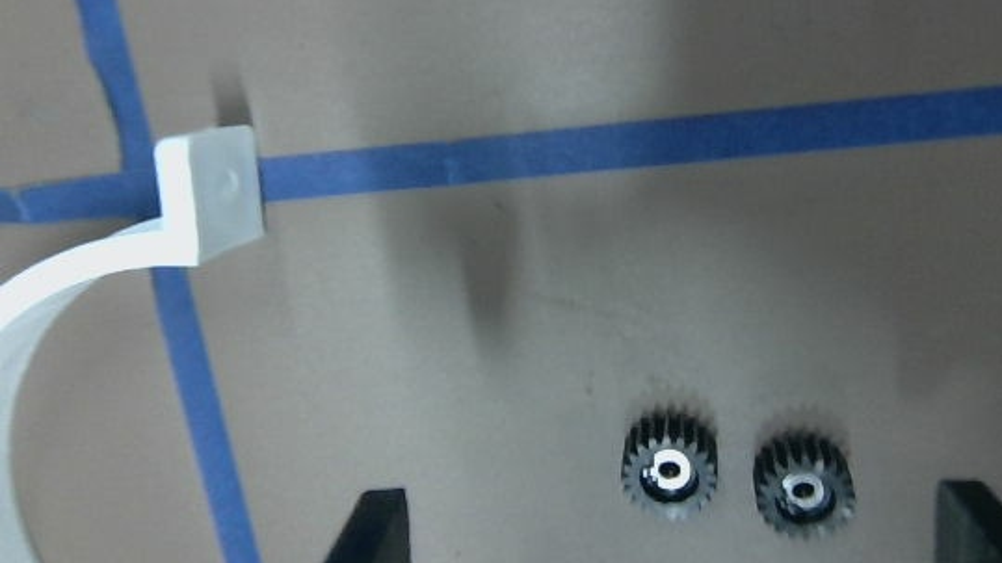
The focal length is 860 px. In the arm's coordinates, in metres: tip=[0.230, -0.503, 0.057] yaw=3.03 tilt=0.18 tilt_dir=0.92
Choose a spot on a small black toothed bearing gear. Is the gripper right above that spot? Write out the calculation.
Small black toothed bearing gear: at (672, 459)
Going straight down, the gripper lands at: (669, 378)
Error right in the image ≈ 0.000 m
Error up in the image ≈ -0.019 m
Image right, in the arm's axes = (cos(yaw), sin(yaw)) = (cos(3.03), sin(3.03)) = (-0.994, 0.111)
Image up, in the arm's axes = (-sin(yaw), cos(yaw)) = (-0.111, -0.994)
Move = error right × image right + error up × image up = 0.000 × (-0.994, 0.111) + (-0.019) × (-0.111, -0.994) = (0.002, 0.019) m
New position = tip + move = (0.230, -0.503) + (0.002, 0.019) = (0.232, -0.484) m
Length of the move = √(0.002² + 0.019²) = 0.019 m
Lined up (within 0.02 m)? 0.019 < 0.02, so yes
